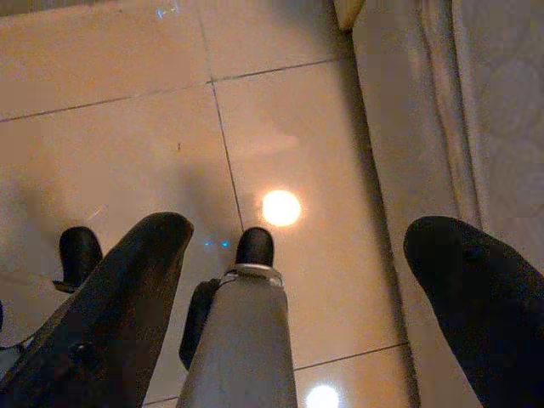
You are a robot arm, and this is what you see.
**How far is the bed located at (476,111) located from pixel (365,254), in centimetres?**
36.5

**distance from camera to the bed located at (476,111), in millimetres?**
328

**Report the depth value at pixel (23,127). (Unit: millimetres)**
598

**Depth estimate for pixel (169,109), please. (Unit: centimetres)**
60.9

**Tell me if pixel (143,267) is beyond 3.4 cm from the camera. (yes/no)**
Yes.

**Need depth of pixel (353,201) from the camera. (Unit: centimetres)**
63.4

